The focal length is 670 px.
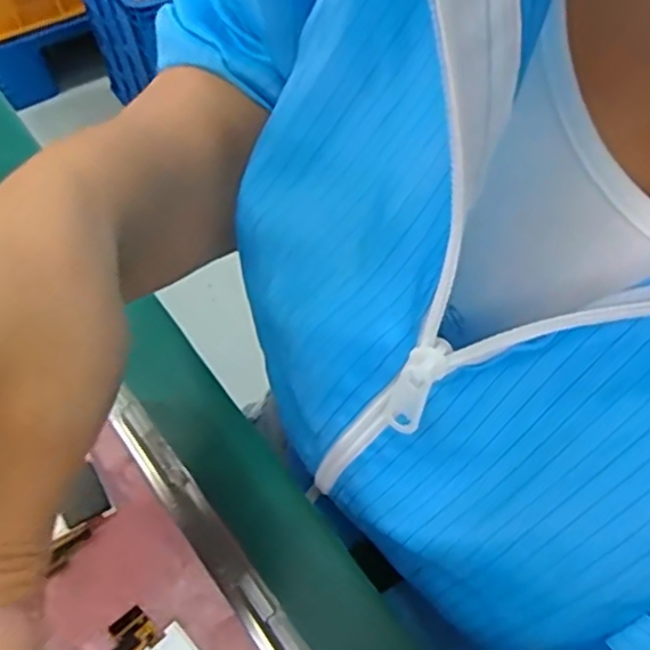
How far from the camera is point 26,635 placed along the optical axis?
0.464 feet

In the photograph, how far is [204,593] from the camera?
0.215 metres

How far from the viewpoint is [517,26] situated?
13.1cm

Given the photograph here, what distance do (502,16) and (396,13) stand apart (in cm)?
5.6

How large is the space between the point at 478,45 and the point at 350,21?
0.205 ft

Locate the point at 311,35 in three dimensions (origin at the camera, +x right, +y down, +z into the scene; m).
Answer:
(-0.003, -0.080, 0.194)

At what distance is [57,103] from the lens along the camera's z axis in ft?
5.255

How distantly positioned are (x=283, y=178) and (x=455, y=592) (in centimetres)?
14.5

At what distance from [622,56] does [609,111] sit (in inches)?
0.56

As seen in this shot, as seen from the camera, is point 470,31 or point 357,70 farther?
point 357,70

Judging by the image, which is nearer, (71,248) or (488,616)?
(71,248)

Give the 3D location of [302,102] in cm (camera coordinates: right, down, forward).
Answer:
(-0.6, -6.4, 20.1)

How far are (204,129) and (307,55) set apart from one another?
0.078 m

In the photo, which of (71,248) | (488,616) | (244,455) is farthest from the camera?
(244,455)

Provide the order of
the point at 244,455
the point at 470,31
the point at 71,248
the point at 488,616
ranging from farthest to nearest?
the point at 244,455 → the point at 488,616 → the point at 71,248 → the point at 470,31

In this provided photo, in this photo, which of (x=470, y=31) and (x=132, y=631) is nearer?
(x=470, y=31)

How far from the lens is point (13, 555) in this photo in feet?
0.484

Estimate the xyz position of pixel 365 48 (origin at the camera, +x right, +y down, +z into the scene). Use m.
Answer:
(0.012, -0.074, 0.186)

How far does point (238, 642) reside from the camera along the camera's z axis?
0.207 metres

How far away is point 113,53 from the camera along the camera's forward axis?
149.3 centimetres

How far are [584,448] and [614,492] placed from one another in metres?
0.017

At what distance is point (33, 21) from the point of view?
1.517 m

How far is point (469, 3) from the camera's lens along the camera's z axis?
12.8 centimetres
